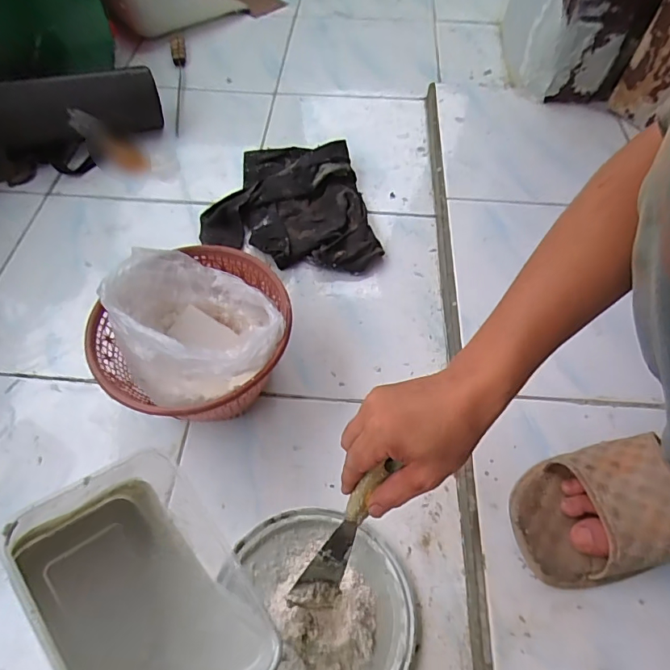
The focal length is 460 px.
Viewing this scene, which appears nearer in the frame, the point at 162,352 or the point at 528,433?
the point at 162,352

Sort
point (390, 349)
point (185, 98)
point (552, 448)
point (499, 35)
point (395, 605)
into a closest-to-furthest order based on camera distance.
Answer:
point (395, 605), point (552, 448), point (390, 349), point (185, 98), point (499, 35)

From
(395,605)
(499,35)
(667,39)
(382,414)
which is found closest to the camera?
(382,414)

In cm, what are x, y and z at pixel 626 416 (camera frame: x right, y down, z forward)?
(29.8, 8.3, 47.5)

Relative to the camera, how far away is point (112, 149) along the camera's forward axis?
71.6 cm

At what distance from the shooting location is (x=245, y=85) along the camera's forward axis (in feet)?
3.04

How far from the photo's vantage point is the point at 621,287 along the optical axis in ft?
1.09

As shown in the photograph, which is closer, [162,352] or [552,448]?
[162,352]

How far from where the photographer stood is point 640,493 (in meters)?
0.38

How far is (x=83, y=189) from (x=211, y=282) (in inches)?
14.59

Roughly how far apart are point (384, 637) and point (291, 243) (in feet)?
1.50

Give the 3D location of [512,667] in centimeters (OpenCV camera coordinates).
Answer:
(13.8, 25.7, 36.0)

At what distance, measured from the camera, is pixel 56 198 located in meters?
0.70

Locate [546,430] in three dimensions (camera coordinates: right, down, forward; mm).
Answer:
(212, 96, 468)

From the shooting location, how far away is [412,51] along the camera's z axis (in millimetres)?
982

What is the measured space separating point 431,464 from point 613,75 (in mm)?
814

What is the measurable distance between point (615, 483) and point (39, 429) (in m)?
0.57

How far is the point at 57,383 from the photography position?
52.9cm

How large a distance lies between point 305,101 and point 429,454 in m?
0.74

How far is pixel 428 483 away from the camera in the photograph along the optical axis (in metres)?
0.32

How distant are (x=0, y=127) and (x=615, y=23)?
0.97 metres

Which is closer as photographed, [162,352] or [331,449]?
[162,352]

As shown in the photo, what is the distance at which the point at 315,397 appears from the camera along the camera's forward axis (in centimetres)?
52.0
